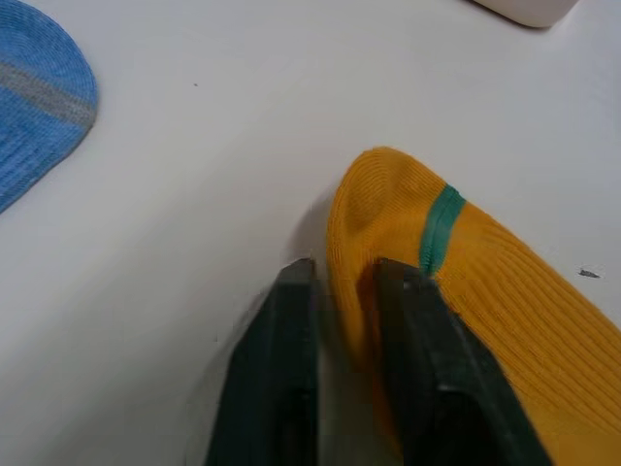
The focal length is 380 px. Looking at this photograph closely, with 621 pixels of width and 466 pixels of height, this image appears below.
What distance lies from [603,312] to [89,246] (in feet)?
0.480

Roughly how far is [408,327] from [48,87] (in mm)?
122

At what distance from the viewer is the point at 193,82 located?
13.8 centimetres

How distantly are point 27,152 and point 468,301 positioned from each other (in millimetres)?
126

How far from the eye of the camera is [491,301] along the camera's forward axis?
10.5 cm

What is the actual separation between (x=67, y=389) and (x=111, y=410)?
0.010m

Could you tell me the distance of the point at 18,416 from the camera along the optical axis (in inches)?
2.92

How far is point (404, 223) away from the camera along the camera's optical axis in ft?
0.370

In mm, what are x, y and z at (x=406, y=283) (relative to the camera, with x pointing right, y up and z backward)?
(19, -10, -77)

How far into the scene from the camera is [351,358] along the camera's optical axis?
0.285 feet

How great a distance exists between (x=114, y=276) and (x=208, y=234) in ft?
0.083

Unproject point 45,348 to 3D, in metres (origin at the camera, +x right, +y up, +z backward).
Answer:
(-0.057, -0.025, -0.082)

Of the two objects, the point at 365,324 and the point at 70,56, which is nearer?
the point at 365,324

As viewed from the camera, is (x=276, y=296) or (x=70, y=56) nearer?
(x=276, y=296)

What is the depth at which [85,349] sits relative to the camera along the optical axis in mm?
83

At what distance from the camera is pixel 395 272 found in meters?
0.083

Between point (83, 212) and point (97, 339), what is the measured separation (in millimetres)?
36

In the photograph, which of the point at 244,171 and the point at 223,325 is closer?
the point at 223,325

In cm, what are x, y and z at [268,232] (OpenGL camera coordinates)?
(-1.2, 0.0, -10.9)

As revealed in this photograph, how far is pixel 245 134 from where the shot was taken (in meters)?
0.129

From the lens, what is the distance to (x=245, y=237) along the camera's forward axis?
0.107 meters
